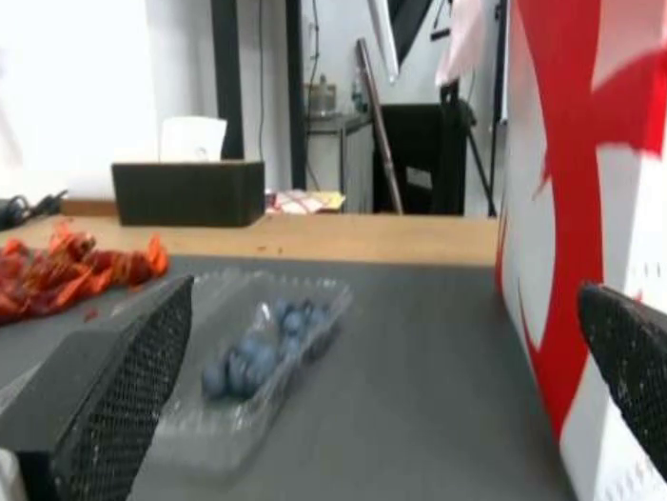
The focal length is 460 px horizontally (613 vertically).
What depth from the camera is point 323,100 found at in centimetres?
200.6

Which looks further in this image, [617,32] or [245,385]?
[245,385]

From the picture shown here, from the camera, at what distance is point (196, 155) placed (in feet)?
2.58

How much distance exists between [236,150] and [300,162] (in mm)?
533

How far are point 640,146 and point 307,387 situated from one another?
23.3 centimetres

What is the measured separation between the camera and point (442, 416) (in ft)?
0.97

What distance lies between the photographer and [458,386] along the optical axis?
0.33 metres

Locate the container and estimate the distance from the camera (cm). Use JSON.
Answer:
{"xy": [256, 360], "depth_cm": 32.9}

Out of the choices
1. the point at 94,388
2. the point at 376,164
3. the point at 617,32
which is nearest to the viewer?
the point at 94,388

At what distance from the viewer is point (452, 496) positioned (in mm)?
234

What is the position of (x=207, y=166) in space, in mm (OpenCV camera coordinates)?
(-196, -99, 737)

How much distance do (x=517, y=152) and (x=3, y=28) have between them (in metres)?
0.95

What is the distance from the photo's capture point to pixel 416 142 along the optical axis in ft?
9.11

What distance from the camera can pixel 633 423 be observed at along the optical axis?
3.80 inches

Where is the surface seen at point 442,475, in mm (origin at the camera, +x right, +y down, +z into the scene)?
(60, 92, 248)

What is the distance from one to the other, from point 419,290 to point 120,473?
42.2cm

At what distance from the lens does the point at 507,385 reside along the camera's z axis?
322mm

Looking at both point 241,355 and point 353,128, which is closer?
point 241,355
